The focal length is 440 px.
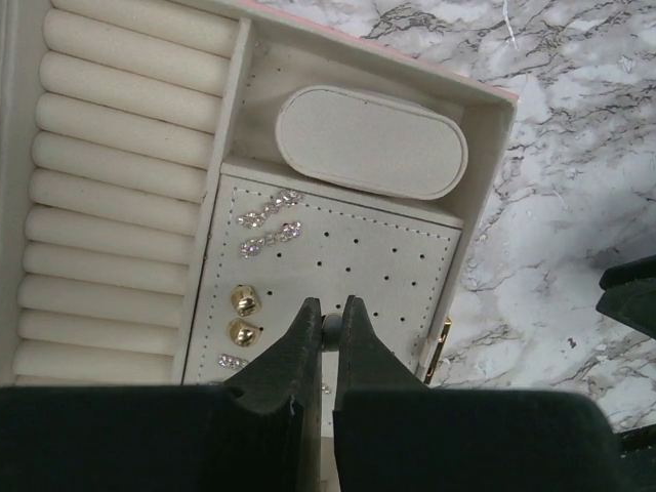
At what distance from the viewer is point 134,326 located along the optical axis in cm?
18.3

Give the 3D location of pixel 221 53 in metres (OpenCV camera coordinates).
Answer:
(-0.037, -0.067, 0.158)

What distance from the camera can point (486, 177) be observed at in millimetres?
168

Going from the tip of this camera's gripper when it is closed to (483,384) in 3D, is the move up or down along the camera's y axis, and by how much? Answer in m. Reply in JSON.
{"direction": "down", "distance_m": 0.077}

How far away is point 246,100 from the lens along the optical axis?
0.617 feet

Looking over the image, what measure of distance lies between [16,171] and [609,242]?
0.319 metres

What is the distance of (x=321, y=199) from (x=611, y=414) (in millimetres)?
311

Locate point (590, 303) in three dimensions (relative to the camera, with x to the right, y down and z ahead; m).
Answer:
(0.183, 0.040, 0.294)

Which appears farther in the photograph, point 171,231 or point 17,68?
point 171,231

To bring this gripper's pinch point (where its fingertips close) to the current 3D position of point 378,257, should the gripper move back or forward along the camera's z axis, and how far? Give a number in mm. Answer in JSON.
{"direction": "forward", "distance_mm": 30}

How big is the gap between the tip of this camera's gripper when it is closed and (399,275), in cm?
4.3

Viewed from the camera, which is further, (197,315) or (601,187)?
(601,187)

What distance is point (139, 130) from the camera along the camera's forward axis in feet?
0.533

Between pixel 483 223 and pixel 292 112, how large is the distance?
160mm

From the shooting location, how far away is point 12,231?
0.161 meters

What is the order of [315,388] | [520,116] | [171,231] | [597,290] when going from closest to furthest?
[315,388] → [171,231] → [520,116] → [597,290]

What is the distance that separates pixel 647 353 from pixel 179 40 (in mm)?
364

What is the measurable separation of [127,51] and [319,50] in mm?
68

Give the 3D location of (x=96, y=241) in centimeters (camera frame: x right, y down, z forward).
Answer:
(-8.6, -0.2, 17.2)

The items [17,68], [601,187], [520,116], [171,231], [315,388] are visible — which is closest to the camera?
[315,388]

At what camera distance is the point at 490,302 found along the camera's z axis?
0.283 m

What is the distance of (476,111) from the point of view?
18.2 cm

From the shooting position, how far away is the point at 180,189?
16.9 centimetres

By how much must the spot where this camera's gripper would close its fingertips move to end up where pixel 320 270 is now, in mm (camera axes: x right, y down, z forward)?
(-6, -11, 29)

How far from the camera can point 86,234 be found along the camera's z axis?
0.171 meters

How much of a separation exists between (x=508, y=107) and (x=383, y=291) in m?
0.086

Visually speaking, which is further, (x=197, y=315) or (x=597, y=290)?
(x=597, y=290)
